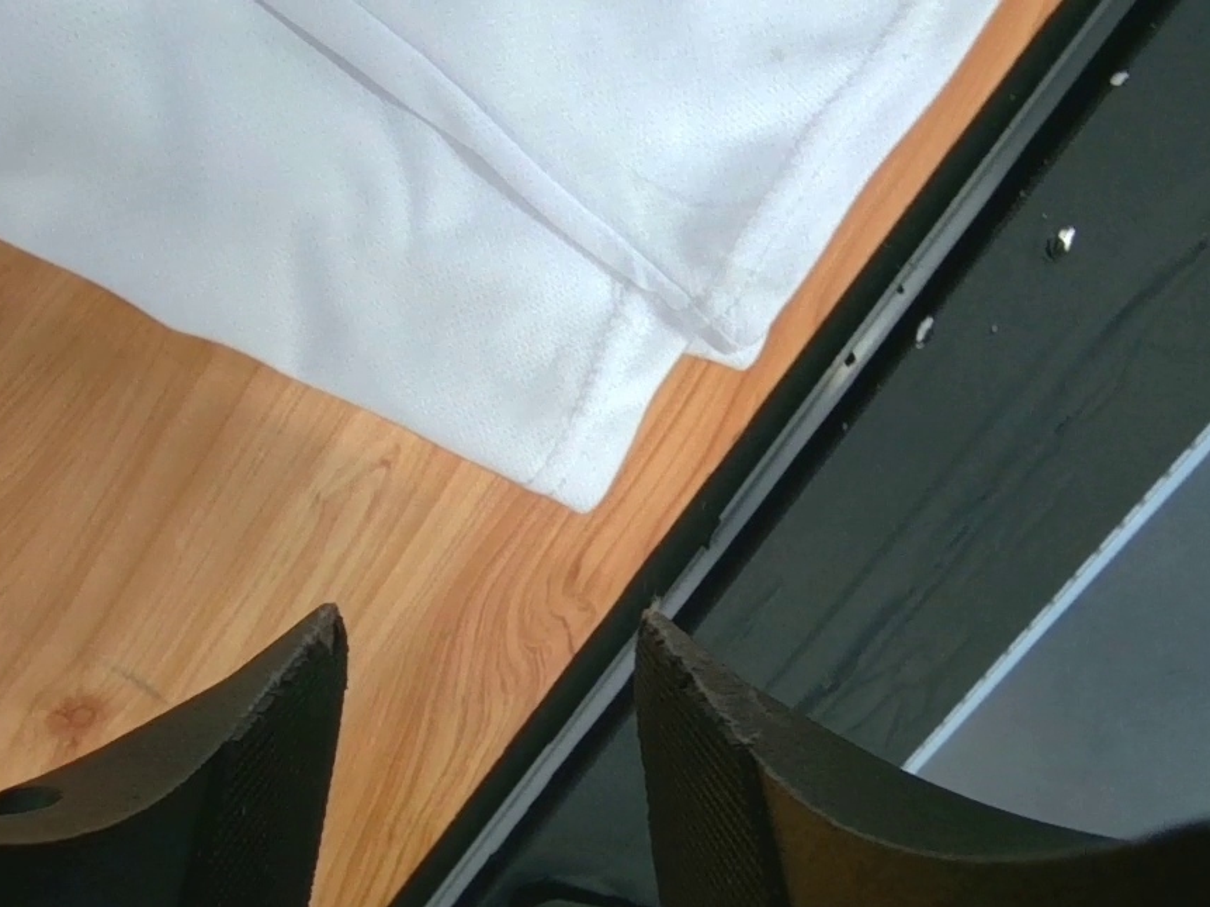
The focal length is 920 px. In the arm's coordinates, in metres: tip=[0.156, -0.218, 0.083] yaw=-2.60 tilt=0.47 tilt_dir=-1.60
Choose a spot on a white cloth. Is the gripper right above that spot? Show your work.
White cloth: at (457, 198)
Spot straight below the gripper: (403, 448)
Error right in the picture ≈ 0.013 m
Error up in the picture ≈ 0.056 m
Picture right, in the arm's axes = (cos(yaw), sin(yaw)) = (cos(-2.60), sin(-2.60)) = (-0.857, -0.516)
Picture up, in the arm's axes = (-sin(yaw), cos(yaw)) = (0.516, -0.857)
Move = error right × picture right + error up × picture up = 0.013 × (-0.857, -0.516) + 0.056 × (0.516, -0.857) = (0.018, -0.055) m
Goal = tip + move = (0.156, -0.218) + (0.018, -0.055) = (0.174, -0.273) m
Length of the move = √(0.018² + (-0.055)²) = 0.058 m
Lined up (within 0.02 m)? 0.058 ≥ 0.02, so no
